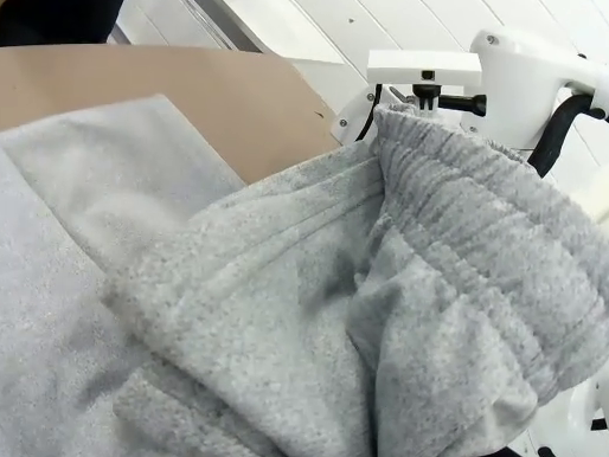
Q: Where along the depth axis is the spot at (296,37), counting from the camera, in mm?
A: 952 mm.
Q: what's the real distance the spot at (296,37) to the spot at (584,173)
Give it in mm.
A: 1461 mm.
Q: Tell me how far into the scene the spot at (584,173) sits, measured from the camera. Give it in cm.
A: 163.4 cm.
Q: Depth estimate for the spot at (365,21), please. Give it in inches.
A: 63.6 in.
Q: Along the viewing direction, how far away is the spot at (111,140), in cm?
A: 28.8 cm.
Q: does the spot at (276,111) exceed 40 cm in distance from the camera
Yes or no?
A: Yes.
